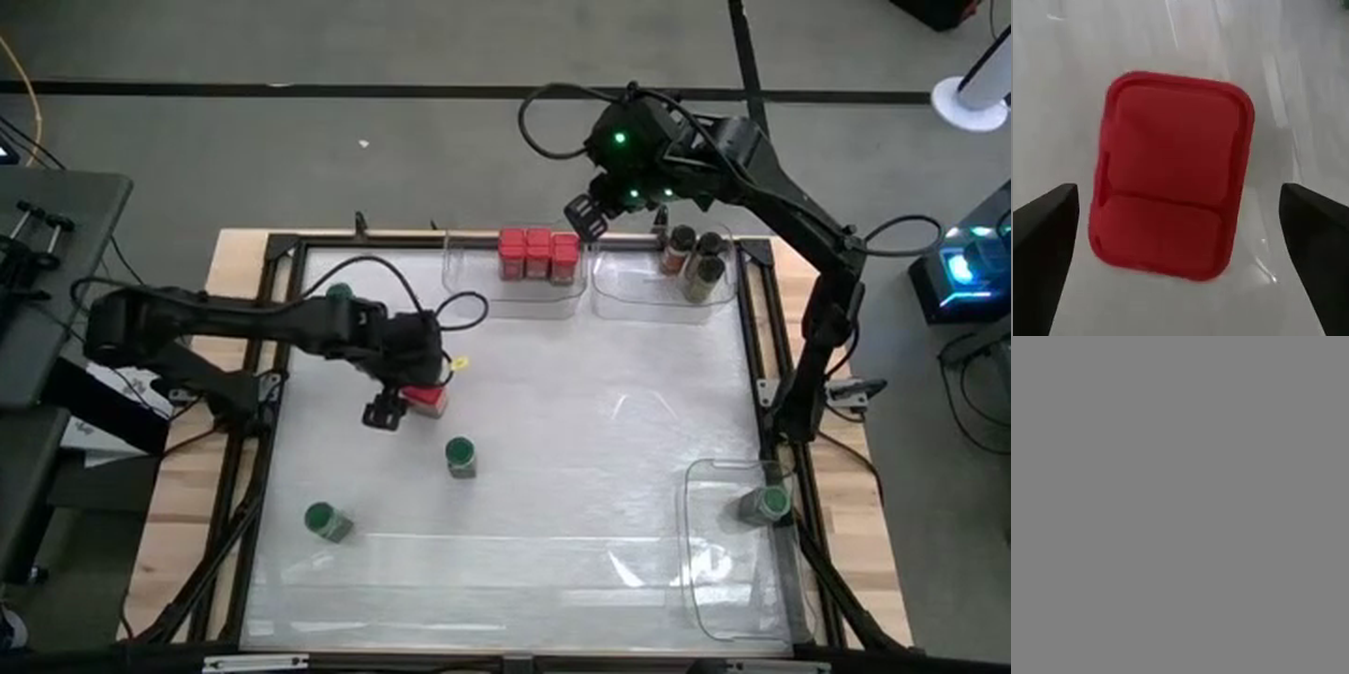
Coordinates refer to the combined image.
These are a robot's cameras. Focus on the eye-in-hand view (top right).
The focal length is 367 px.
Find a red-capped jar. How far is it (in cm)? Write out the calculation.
Location: (1173, 175)
Opposite edges: (1151, 272), (1186, 77)
Size in pixels = sqrt((1186 - 1151)^2 + (272 - 77)^2) = 198 px
True size: about 6.3 cm
Distance = focal length * true size / size in pixels = 367 * 6.3 / 198 = 11.7 cm
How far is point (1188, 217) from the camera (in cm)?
11.4
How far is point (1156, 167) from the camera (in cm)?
11.3
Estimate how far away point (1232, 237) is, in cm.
11.6
